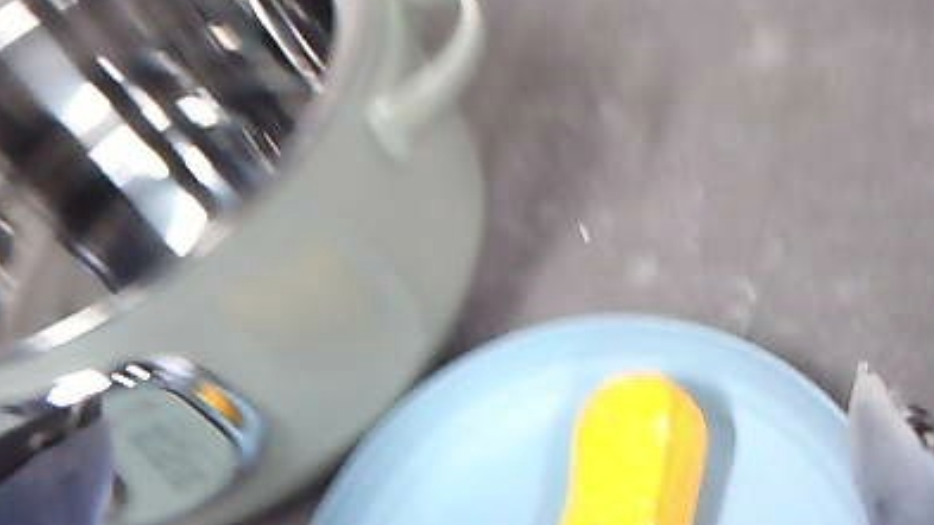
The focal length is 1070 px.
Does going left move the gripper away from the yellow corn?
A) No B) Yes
B
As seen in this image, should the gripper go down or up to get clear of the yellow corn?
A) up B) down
A
